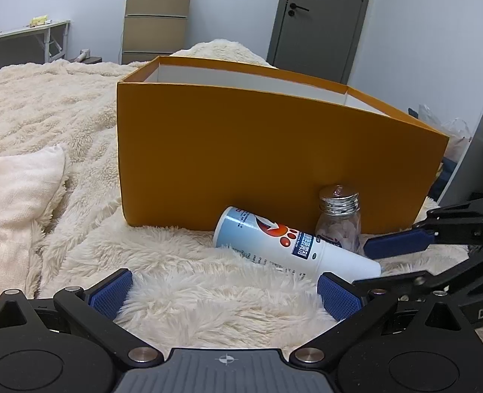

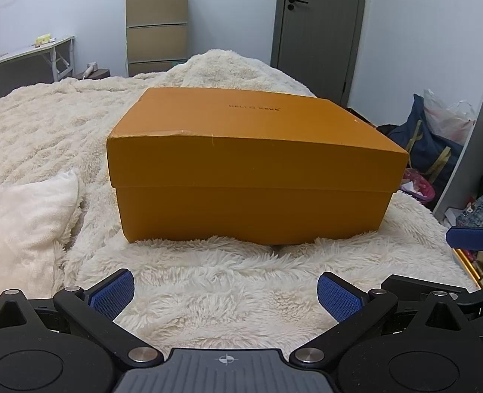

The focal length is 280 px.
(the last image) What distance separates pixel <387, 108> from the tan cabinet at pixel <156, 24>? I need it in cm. 172.6
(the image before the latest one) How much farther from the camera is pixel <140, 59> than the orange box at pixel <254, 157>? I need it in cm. 128.8
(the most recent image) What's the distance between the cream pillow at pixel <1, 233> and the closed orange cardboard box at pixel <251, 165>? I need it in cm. 34.3
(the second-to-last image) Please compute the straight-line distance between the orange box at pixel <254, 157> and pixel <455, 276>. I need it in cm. 15.8
